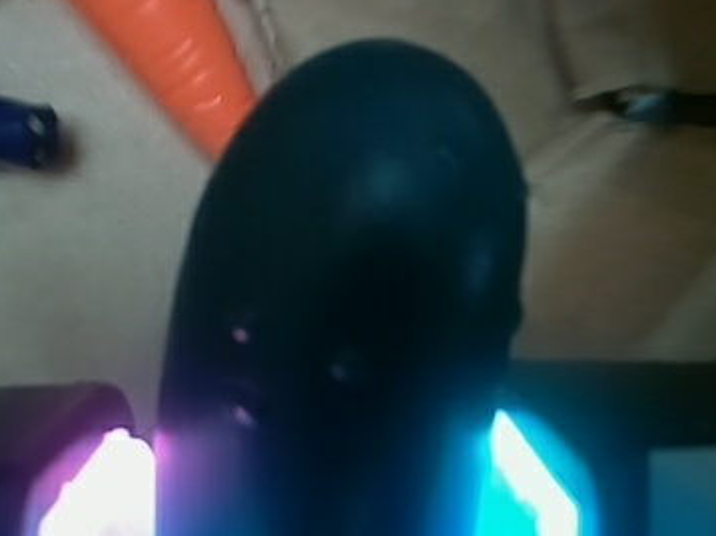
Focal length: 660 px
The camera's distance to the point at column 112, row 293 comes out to 141 mm.
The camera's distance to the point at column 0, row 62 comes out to 128 mm.
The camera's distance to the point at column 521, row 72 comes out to 149 mm.
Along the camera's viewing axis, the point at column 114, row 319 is 142 mm out.
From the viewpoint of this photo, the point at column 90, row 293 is 140 mm away.
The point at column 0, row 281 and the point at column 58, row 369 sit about 23 mm from each other.
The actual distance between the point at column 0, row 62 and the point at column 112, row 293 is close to 56 mm.
